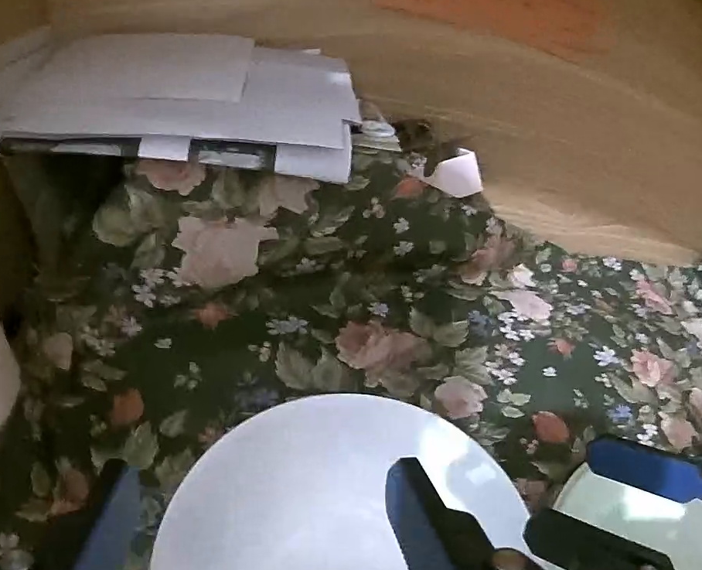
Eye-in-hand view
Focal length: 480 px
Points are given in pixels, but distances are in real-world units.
[request] Can you estimate how far the point at (578, 399) is from the point at (261, 143)?
[reply] Around 11.0 inches.
[request] Can you estimate how far the point at (506, 27) is from the point at (626, 267)?
[reply] Around 12.6 inches.
[request] Can you estimate how far the point at (42, 112) is from the point at (95, 117)?
[reply] Around 1.5 inches.
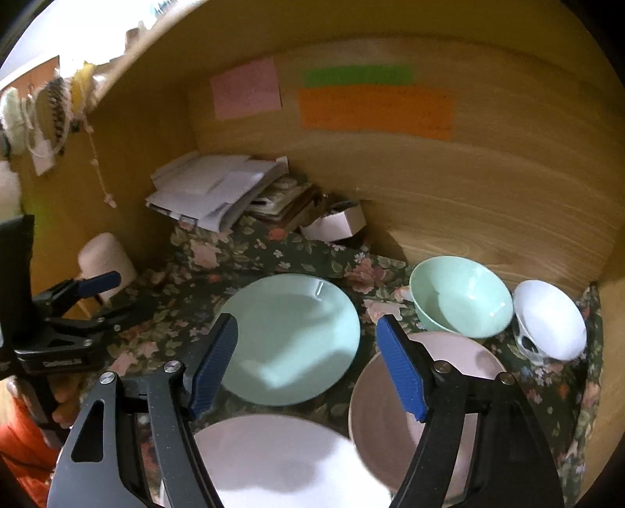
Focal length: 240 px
[request] Can you estimate how far the point at (408, 219) is from the point at (188, 373)?
[reply] Around 12.9 inches.
[request] Can you estimate how far the point at (220, 450) is from the point at (379, 147)?
[reply] Around 15.2 inches.
[request] Can you estimate how far the point at (122, 182) is from the point at (165, 263)?
[reply] Around 6.7 inches.
